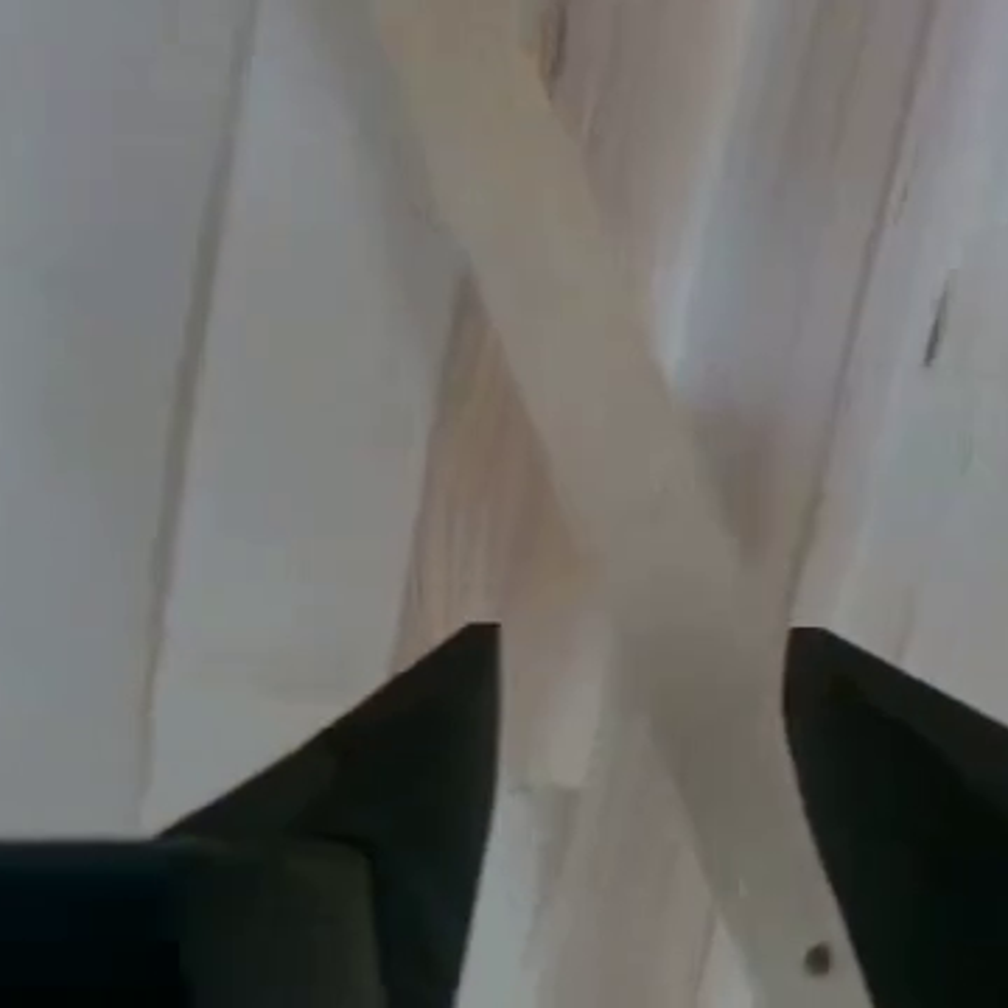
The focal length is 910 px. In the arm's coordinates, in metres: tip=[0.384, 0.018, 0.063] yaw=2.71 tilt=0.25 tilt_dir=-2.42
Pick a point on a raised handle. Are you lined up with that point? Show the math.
Raised handle: at (589, 449)
Going straight down, the gripper lands at: (576, 552)
Error right in the picture ≈ 0.003 m
Error up in the picture ≈ 0.020 m
Picture right, in the arm's axes = (cos(yaw), sin(yaw)) = (cos(2.71), sin(2.71)) = (-0.908, 0.418)
Picture up, in the arm's axes = (-sin(yaw), cos(yaw)) = (-0.418, -0.908)
Move = error right * picture right + error up * picture up = 0.003 * (-0.908, 0.418) + 0.020 * (-0.418, -0.908) = (-0.011, -0.017) m
Goal = tip + move = (0.384, 0.018) + (-0.011, -0.017) = (0.373, 0.001) m
Distance to move = sqrt((-0.011)^2 + (-0.017)^2) = 0.02025 m
Lined up (within 0.02 m)? 0.02025 >= 0.02, so no
